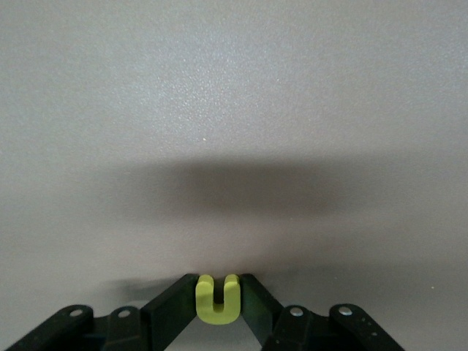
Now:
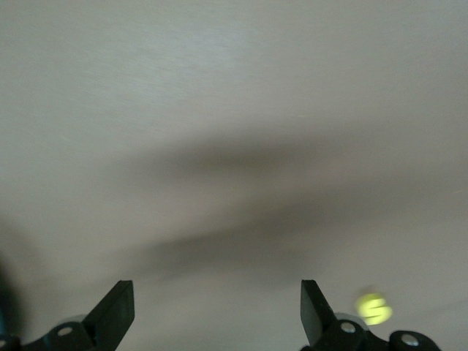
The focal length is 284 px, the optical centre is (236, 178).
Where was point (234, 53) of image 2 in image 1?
[114, 35]
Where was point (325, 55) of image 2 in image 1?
[249, 57]
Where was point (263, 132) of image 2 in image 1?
[145, 155]
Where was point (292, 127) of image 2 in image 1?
[188, 154]
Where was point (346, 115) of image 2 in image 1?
[272, 149]
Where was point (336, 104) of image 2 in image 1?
[259, 131]
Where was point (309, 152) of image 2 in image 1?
[211, 194]
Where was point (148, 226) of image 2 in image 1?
out of view
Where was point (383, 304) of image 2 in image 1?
out of view
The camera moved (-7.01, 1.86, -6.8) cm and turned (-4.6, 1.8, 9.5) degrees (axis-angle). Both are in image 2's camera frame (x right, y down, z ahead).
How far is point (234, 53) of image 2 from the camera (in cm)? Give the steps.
Same point in image 1: (114, 35)
Lens distortion: small
With the camera's turn undone = (114, 35) rotated by (4.6, -1.8, -9.5) degrees = (72, 27)
Parallax in x = 72 - 234 = -162 px
Pixels from centre = 72 - 236 = -164 px
Depth = (focal length × move right - pixels from centre × move ahead) / parallax = (284 × (-7.01) - (-164) × (-6.8)) / (-162) = (-1990.84 - 1115.2) / (-162) = -3106.04 / (-162) = 19.2 cm
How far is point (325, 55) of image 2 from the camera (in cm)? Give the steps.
Same point in image 1: (249, 57)
Lens distortion: small
With the camera's turn undone = (249, 57) rotated by (4.6, -1.8, -9.5) degrees = (218, 29)
Parallax in x = 218 - 325 = -107 px
Pixels from centre = 218 - 236 = -18 px
Depth = (focal length × move right - pixels from centre × move ahead) / parallax = (284 × (-7.01) - (-18) × (-6.8)) / (-107) = (-1990.84 - 122.4) / (-107) = -2113.24 / (-107) = 19.7 cm
